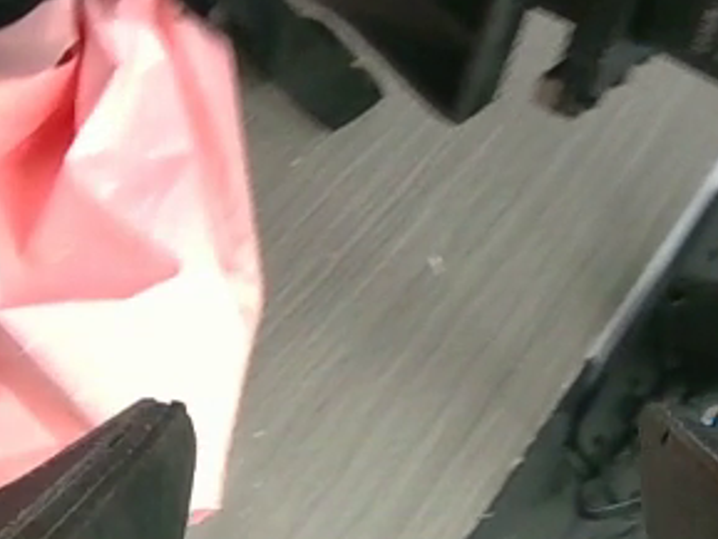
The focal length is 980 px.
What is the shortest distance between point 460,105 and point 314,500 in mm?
181

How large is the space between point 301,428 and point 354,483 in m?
0.033

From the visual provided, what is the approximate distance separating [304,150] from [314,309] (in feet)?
0.203

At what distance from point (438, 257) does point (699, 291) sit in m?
0.155

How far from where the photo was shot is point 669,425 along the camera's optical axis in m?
0.131

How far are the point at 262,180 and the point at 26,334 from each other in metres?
0.142

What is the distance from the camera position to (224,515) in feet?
1.151

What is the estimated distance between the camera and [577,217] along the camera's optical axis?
1.560ft

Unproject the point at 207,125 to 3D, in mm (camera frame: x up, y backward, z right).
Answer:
(42, -291, -44)

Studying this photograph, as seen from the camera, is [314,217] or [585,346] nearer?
[314,217]

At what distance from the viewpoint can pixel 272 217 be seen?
1.226 ft

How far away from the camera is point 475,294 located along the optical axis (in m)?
0.432

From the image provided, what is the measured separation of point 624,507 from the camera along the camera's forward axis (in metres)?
0.460

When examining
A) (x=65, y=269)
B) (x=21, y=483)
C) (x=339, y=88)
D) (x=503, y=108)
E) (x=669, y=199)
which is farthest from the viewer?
(x=669, y=199)

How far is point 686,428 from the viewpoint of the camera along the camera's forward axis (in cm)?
12.5

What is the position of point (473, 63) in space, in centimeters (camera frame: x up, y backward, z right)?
(5.3, -25.0, 2.9)

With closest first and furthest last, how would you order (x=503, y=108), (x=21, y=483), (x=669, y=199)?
(x=21, y=483) < (x=503, y=108) < (x=669, y=199)

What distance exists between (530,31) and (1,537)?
0.413 m

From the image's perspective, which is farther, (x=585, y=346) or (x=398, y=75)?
(x=585, y=346)

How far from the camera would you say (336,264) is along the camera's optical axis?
38.9 cm

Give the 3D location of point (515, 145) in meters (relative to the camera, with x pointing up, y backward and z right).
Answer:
(0.058, -0.453, 0.073)

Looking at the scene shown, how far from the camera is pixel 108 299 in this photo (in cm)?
25.8

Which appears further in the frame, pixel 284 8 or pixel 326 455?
pixel 326 455
